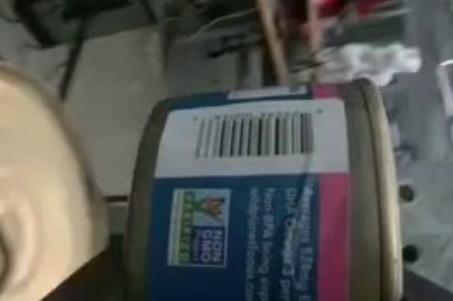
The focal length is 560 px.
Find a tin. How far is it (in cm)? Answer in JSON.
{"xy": [264, 241], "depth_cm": 8.4}
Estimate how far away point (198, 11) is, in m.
3.600
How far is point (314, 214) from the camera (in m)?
0.084
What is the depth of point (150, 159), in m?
0.095
